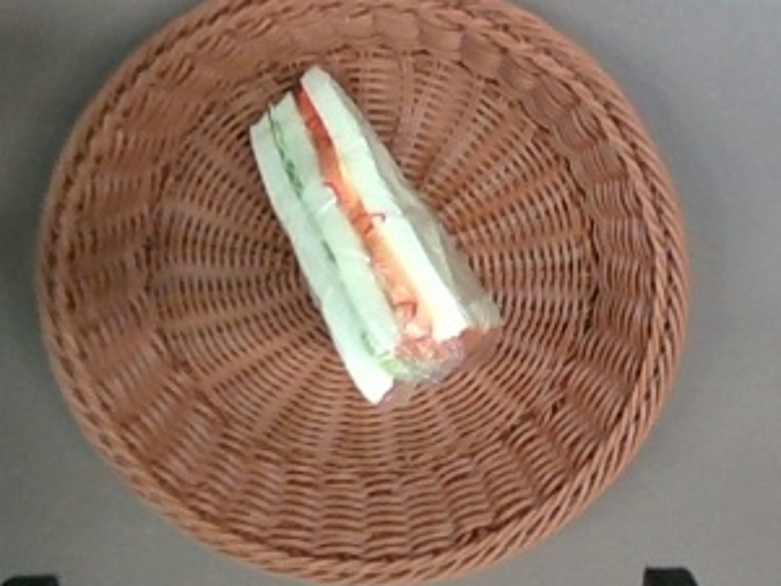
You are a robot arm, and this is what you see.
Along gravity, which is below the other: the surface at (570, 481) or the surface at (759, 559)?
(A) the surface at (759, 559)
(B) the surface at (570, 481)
A
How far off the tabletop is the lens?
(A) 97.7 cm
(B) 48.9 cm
B
